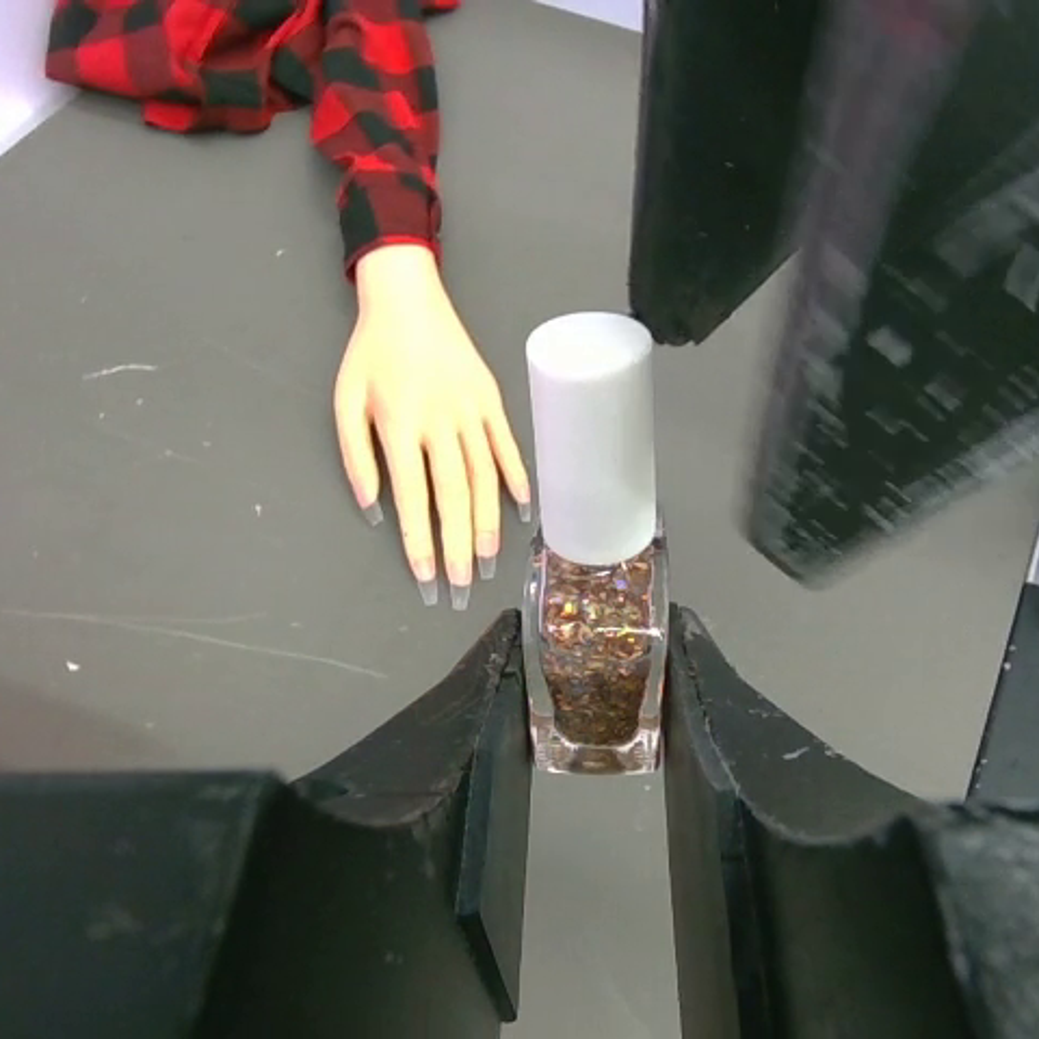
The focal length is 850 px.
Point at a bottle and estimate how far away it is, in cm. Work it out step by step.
Location: (594, 637)
Edges: (533, 544), (665, 544)
Apparent size = 665 - 533 = 132 px
Physical size ~ 1.9 cm
Depth = focal length * physical size / apparent size = 850 * 1.9 / 132 = 12.2 cm
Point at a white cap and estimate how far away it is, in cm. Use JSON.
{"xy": [589, 358], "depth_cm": 10.1}
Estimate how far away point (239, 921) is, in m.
0.039
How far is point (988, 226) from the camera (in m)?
0.063
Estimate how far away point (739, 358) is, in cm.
49.5
